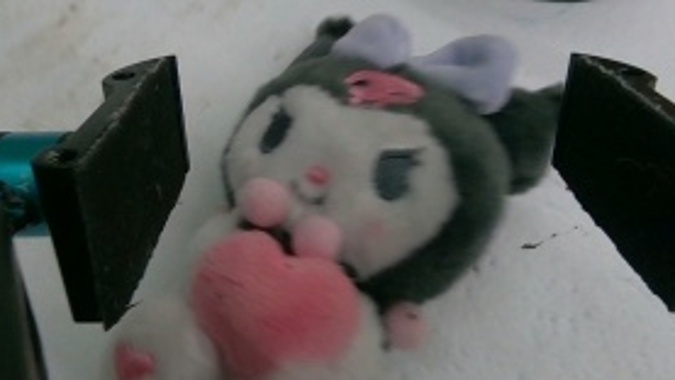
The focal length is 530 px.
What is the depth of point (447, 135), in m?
0.114
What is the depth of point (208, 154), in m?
0.162
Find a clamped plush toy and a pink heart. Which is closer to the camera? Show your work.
Clamped plush toy: at (388, 140), depth ≈ 11.1 cm
Pink heart: at (276, 303), depth ≈ 9.1 cm
Compare the depths: 9.1 < 11.1
Closer to the camera: pink heart
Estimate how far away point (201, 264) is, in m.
0.098
